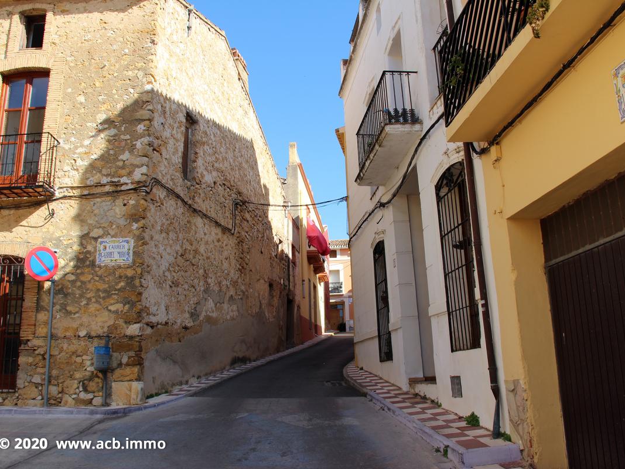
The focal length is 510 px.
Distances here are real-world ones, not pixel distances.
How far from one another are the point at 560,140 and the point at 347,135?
34.1ft

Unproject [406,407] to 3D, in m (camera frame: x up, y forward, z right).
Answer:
(-2.46, 7.32, 1.34)

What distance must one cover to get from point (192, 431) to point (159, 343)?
3179 mm

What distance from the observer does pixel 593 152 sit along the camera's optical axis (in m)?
3.82

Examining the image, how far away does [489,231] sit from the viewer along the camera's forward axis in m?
5.65

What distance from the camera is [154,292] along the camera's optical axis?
923 cm

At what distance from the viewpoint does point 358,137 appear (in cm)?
1092

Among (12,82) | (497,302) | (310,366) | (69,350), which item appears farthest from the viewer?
(310,366)

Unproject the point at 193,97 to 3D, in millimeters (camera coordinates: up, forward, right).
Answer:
(3106, 11684, -2700)

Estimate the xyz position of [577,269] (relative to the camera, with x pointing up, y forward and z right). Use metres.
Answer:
(-0.32, 4.64, 2.40)

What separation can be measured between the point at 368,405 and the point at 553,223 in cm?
437

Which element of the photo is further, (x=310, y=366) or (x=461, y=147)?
(x=310, y=366)

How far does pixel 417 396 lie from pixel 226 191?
777cm

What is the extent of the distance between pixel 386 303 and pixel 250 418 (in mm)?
4321

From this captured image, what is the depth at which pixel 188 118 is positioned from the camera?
454 inches

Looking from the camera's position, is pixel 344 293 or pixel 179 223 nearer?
pixel 179 223

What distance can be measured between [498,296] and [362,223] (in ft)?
23.8

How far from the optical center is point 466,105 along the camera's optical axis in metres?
5.15

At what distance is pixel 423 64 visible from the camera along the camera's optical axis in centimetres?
765

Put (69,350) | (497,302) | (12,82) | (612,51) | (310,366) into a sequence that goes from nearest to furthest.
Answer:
1. (612,51)
2. (497,302)
3. (69,350)
4. (12,82)
5. (310,366)

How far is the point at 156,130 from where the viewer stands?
31.6 ft

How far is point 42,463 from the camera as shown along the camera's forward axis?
5.28m

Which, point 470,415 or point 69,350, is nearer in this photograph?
point 470,415
